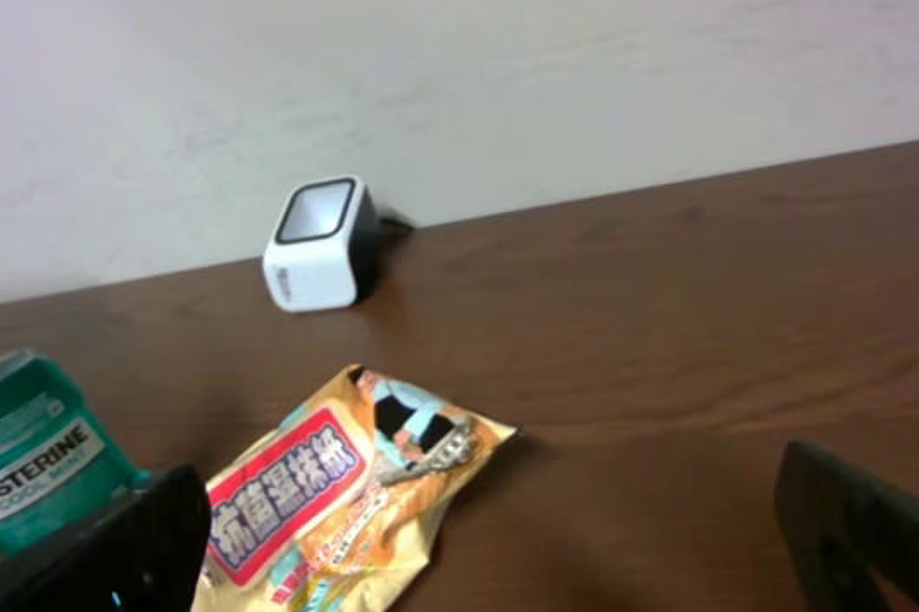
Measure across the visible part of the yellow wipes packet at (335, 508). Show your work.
True size ≈ 9.7 cm
Edges: (248, 450), (422, 565)
Size in the image = √((422 − 248)² + (565 − 450)²) = 209 px
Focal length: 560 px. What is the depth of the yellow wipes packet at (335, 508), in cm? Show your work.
Distance = focal length × true size / size in the image = 560 × 9.7 / 209 = 26.0 cm
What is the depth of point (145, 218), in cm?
67.4
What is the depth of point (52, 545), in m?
0.07
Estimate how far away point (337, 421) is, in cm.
27.9
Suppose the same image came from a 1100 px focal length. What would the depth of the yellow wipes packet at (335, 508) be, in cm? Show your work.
Distance = focal length × true size / size in the image = 1100 × 9.7 / 209 = 51.1 cm
